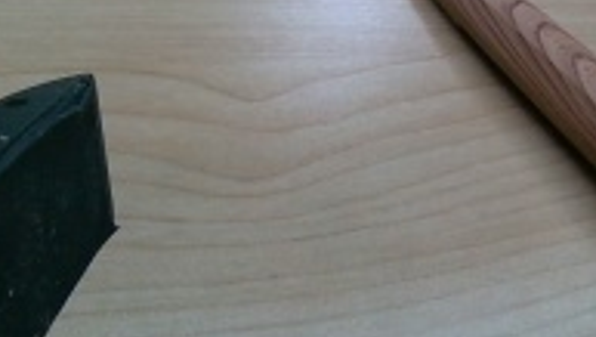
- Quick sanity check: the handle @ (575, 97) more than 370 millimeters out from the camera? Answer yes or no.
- no
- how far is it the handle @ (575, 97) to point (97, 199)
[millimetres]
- The distance of the handle @ (575, 97) from point (97, 199) is about 119 millimeters.
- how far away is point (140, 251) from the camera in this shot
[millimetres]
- From the look of it, point (140, 251) is 142 millimeters from the camera.
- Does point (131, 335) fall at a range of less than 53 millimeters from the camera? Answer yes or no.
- no
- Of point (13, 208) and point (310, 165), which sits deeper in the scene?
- Of point (13, 208) and point (310, 165), the one sitting further away is point (310, 165).
